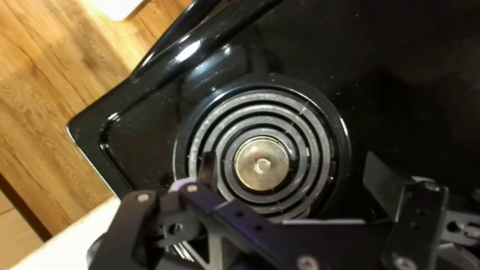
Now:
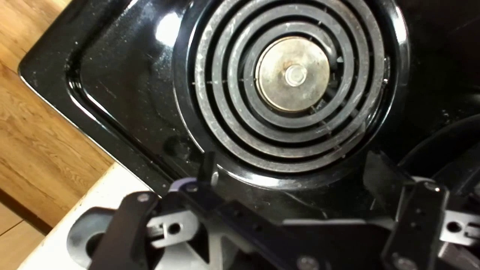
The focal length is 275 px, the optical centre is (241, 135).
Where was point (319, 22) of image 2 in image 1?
[286, 132]
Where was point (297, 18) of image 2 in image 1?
[270, 126]
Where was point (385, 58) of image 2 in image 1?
[331, 164]
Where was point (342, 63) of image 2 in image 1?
[298, 163]
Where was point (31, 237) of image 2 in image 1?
[18, 226]
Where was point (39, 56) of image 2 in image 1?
[84, 119]
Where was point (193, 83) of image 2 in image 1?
[188, 156]
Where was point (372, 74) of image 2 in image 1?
[319, 174]
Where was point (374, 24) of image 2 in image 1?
[325, 140]
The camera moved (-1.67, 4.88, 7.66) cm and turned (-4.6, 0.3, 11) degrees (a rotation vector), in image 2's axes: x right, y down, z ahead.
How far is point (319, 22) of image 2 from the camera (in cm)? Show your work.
Match in image 1: (286, 132)
Lens distortion: small
Corrected for the turn = (286, 132) rotated by (4.6, -0.3, -11) degrees = (281, 102)
Parallax in y = 102 − 22 = 80 px
Pixels from centre = 102 − 135 = -33 px
Depth = (focal length × move down − pixels from centre × move ahead) / parallax = (275 × 4.88 − (-33) × 7.66) / 80 = (1342 − (-252.78)) / 80 = 1594.78 / 80 = 19.9 cm
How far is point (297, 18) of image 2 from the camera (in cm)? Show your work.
Match in image 1: (270, 126)
Lens distortion: small
Corrected for the turn = (270, 126) rotated by (4.6, -0.3, -11) degrees = (264, 99)
Parallax in y = 99 − 18 = 81 px
Pixels from centre = 99 − 135 = -36 px
Depth = (focal length × move down − pixels from centre × move ahead) / parallax = (275 × 4.88 − (-36) × 7.66) / 81 = (1342 − (-275.76)) / 81 = 1617.76 / 81 = 20.0 cm
